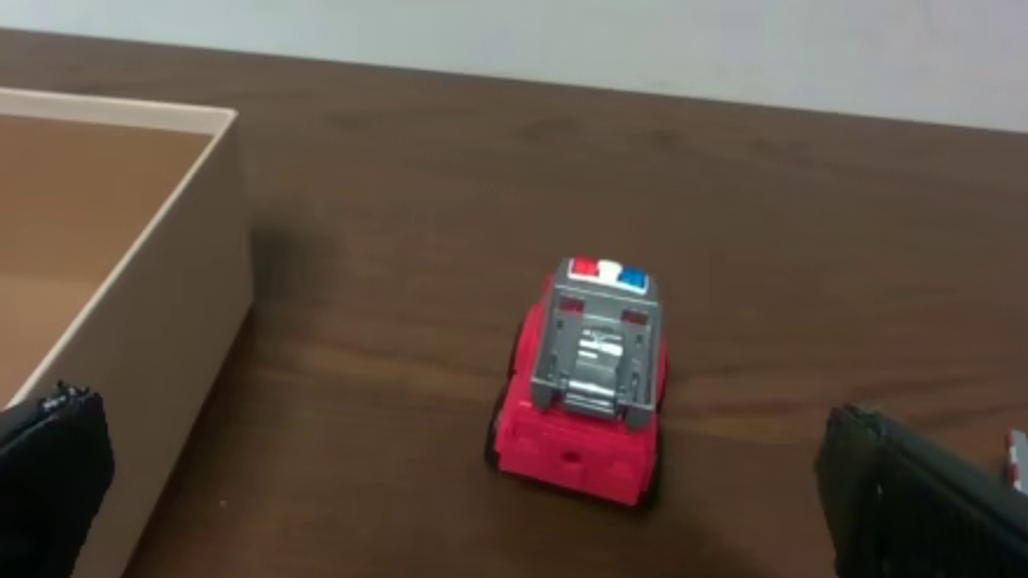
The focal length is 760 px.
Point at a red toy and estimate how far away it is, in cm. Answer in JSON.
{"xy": [574, 431], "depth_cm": 24.6}
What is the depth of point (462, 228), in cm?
43.1
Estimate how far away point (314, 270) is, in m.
0.388
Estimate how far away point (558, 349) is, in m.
0.250
